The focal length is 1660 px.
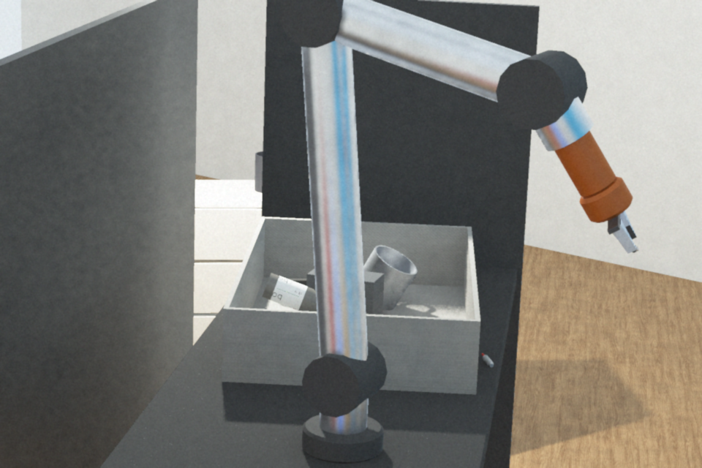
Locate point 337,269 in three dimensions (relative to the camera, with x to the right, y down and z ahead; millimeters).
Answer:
(-18, 48, 2270)

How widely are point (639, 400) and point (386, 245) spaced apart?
1839 mm

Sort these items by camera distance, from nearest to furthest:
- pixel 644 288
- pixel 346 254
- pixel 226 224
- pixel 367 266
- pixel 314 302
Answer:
pixel 346 254 → pixel 314 302 → pixel 367 266 → pixel 226 224 → pixel 644 288

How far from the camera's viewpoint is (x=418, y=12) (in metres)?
3.230

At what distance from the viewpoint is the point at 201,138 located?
7.372 m

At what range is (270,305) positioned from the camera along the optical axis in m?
3.015

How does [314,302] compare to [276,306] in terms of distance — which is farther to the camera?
[276,306]

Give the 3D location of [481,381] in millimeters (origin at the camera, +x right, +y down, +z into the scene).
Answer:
(209, 236, 2665)

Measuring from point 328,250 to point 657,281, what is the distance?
154.04 inches

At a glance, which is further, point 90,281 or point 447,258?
point 447,258

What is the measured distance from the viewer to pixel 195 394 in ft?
8.390

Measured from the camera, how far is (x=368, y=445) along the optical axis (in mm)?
2314

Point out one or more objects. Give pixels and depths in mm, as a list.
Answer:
- bottle (290, 294): 2773 mm

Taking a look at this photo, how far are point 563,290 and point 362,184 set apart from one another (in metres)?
2.631

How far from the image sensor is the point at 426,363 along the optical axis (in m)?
2.596

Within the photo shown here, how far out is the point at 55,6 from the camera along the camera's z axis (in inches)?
306.34

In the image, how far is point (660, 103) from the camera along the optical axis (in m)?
5.986

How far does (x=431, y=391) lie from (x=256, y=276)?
55.1 cm
